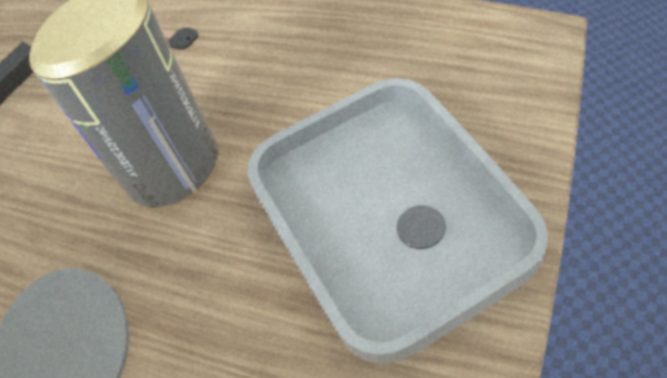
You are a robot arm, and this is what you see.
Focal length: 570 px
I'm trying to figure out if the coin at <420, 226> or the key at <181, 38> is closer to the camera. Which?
The coin is nearer.

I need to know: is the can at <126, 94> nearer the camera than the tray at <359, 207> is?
yes

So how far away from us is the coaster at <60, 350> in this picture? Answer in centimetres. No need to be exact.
29 cm or so.

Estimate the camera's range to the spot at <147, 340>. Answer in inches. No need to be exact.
I'd estimate 11 in.

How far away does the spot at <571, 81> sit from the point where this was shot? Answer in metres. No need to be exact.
0.34 m from the camera.

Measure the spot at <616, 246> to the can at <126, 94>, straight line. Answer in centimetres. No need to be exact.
Somewhere around 100 cm.

